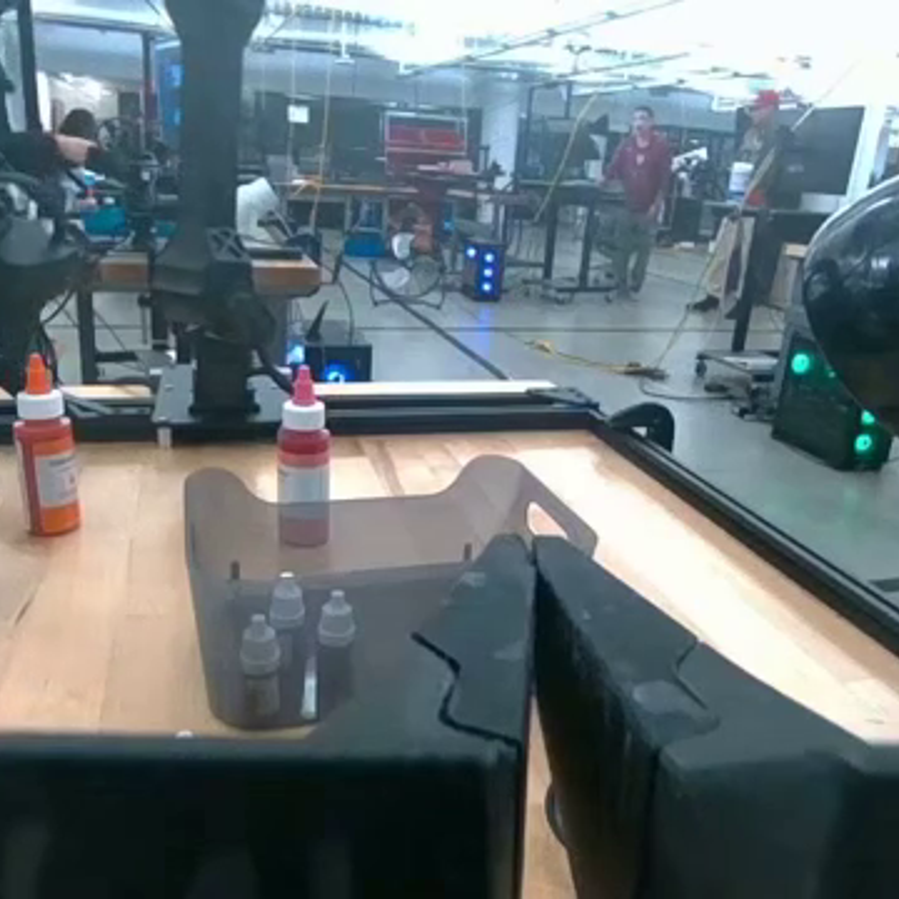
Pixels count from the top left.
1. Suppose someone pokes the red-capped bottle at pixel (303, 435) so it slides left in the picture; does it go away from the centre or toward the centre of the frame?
away from the centre
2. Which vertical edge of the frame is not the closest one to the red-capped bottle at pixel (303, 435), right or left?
right
